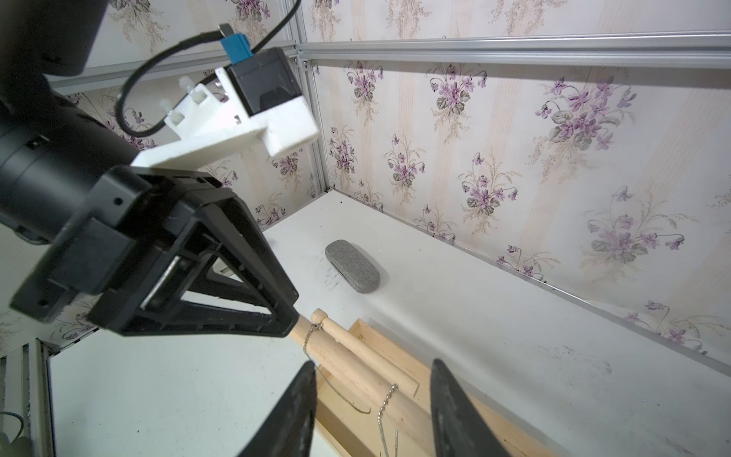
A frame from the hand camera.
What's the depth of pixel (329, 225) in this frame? I'd say 72.5 centimeters.
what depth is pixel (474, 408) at Roughly 7.0 centimeters.
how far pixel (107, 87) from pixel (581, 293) Roughly 95.3 centimeters.
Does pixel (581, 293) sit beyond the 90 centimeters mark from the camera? no
